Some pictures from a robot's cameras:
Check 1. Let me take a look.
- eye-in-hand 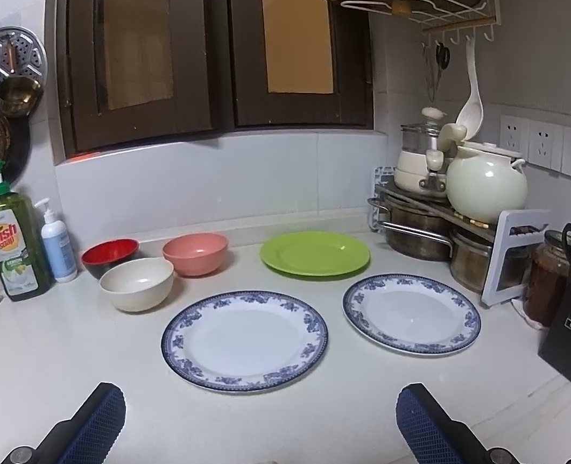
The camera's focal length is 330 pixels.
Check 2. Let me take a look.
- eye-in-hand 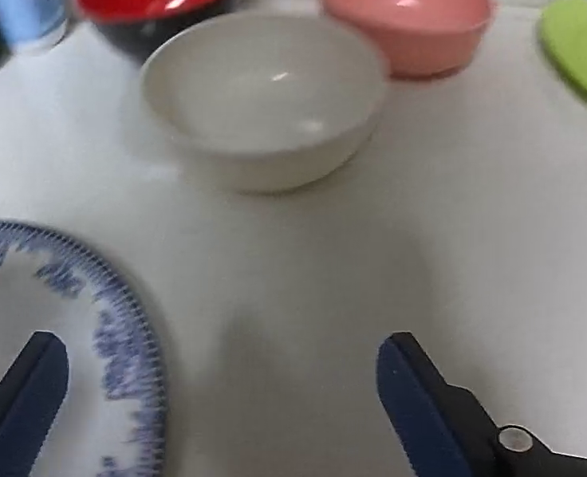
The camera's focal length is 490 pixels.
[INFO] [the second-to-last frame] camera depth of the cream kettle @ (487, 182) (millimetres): 452
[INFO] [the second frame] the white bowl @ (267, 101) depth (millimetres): 299
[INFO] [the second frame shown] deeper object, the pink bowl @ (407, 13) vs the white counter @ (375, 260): pink bowl
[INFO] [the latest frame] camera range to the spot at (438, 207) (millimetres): 255
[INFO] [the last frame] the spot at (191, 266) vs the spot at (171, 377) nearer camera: spot at (171, 377)
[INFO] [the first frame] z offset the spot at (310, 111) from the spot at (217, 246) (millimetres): 124
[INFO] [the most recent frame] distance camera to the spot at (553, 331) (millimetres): 209
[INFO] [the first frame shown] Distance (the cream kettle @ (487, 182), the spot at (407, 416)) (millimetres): 477
